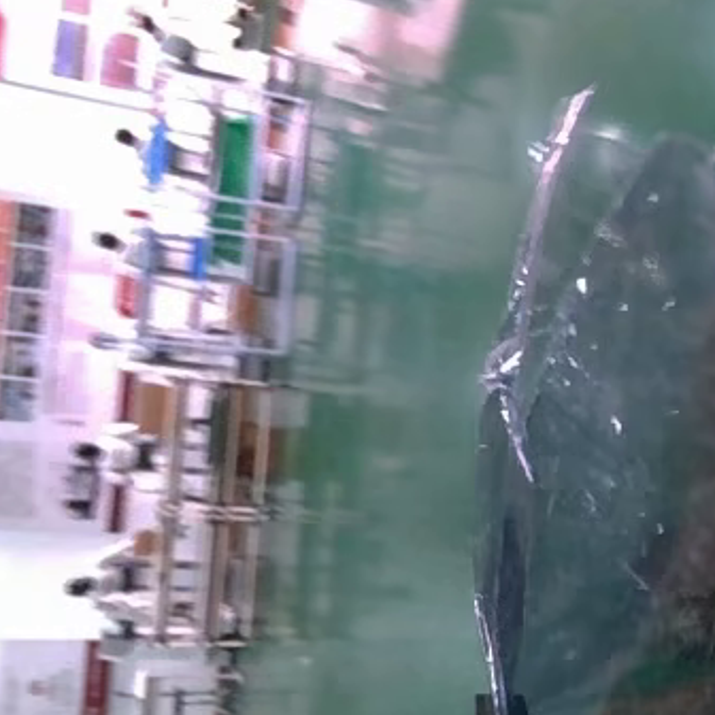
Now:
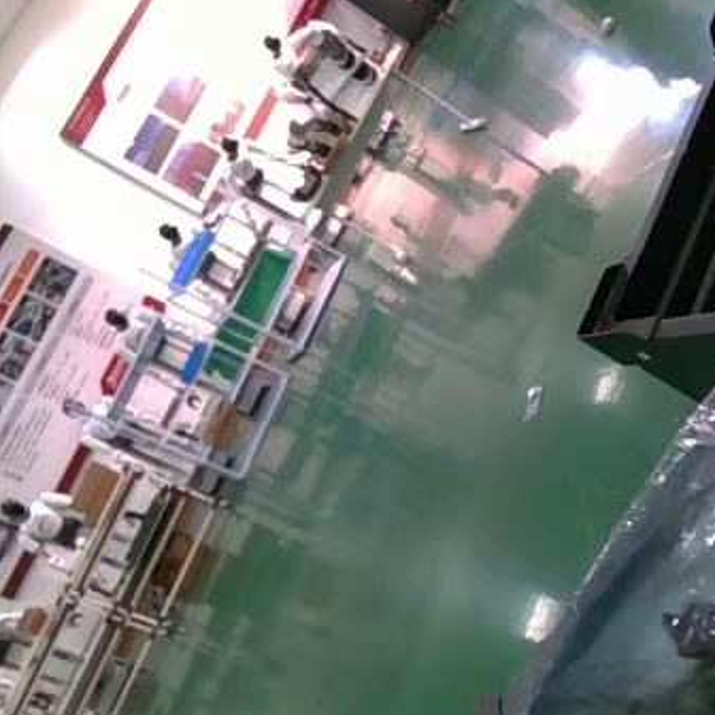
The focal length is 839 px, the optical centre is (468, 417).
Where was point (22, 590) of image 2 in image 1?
[124, 520]
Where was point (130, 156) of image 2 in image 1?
[58, 72]
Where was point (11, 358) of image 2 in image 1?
[28, 314]
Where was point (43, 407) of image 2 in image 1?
[76, 350]
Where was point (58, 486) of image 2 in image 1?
[119, 417]
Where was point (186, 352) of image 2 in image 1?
[187, 251]
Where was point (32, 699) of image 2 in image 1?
[173, 610]
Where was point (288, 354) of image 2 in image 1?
[284, 219]
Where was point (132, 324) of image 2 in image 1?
[128, 242]
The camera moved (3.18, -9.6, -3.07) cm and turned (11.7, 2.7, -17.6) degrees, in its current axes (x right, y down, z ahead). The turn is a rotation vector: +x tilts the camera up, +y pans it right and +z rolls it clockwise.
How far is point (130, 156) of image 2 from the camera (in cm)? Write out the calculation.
Same point in image 1: (58, 72)
Lens distortion: small
Without the rotation = (58, 72) rotated by (-11.7, -2.7, 17.6) degrees = (134, 147)
Disparity in y = 147 - 156 = -9 px, too small to triangulate
Depth ≈ 680.3 cm
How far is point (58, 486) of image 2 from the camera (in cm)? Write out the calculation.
Same point in image 1: (119, 417)
Lens distortion: small
Without the rotation = (119, 417) rotated by (-11.7, -2.7, 17.6) degrees = (60, 474)
Disparity in y = 474 - 486 = -12 px
Pixels from centre = 474 - 417 = 57 px
Depth = (focal length · move down - pixels from centre · move ahead) / disparity = (839 · (-9.6) - 57 · (-3.07)) / (-12) = (-8054.4 - (-174.99)) / (-12) = -7879.41 / (-12) = 656.6 cm
